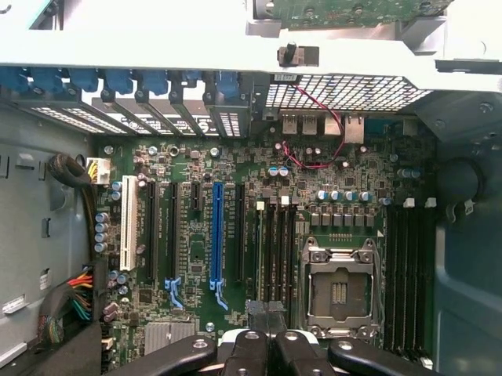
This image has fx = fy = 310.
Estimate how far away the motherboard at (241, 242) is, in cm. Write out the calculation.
Real size: about 27.6 cm
Opposite edges: (100, 253), (388, 231)
Size in the image = sqrt((388 - 100)^2 + (253 - 231)^2) = 289 px
Distance from the camera = focal length * real size / size in the image = 310 * 27.6 / 289 = 29.6 cm
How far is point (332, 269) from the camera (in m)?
0.286
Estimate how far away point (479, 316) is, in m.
0.240
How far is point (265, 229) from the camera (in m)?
0.292
